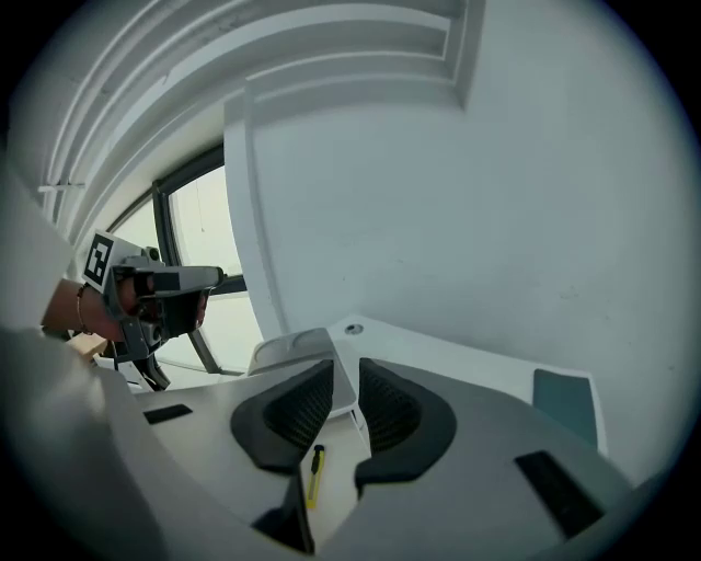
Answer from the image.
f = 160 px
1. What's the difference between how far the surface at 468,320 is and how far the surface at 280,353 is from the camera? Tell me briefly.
Estimated 0.349 metres.
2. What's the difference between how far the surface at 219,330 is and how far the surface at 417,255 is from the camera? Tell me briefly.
Estimated 0.447 metres.
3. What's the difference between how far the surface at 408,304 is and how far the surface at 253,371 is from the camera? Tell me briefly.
Estimated 0.393 metres.
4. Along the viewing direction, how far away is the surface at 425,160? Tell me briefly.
Approximately 0.543 metres.
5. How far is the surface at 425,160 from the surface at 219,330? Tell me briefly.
Best guess: 1.696 metres.
